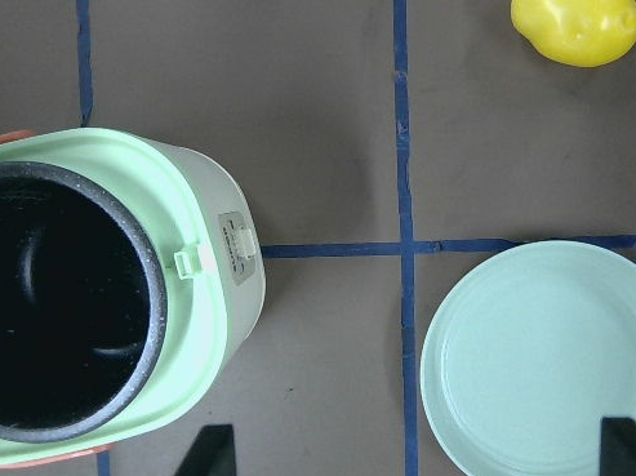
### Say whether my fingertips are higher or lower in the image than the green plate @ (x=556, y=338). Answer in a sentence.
In the image, the fingertips appear lower than the green plate @ (x=556, y=338).

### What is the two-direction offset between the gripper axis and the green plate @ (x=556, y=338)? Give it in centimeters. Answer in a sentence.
The alignment correction needed for the green plate @ (x=556, y=338) in the gripper's frame is 13.2 cm to the right and 6.4 cm down.

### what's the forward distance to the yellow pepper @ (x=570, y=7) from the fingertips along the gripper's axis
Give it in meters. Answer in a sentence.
Only counting the approach direction, the yellow pepper @ (x=570, y=7) is forward of the fingertip plane by 0.263 m.

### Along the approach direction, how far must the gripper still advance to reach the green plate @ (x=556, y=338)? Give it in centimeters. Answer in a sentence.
Measured along the approach axis, the fingertips are short of the green plate @ (x=556, y=338) by 29.8 cm.

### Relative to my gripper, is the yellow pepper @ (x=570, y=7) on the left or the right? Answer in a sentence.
To bring the tool in line with the yellow pepper @ (x=570, y=7), nudge it right.

